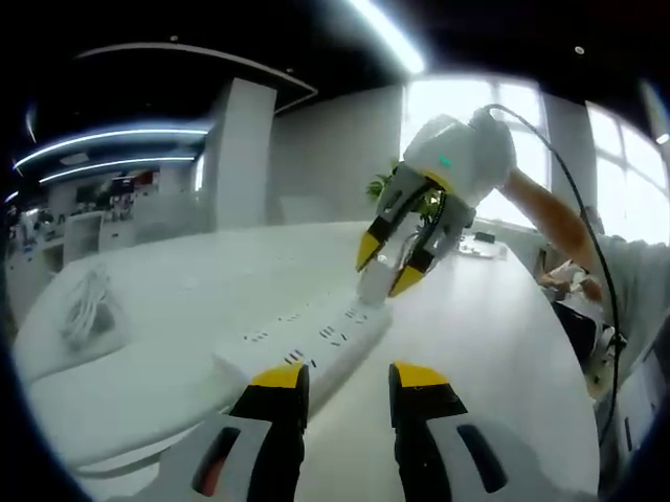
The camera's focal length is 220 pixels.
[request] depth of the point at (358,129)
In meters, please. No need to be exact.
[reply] 2.6
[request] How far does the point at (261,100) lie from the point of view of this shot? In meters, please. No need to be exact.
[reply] 2.3
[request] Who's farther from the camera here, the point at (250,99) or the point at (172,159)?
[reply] point at (172,159)
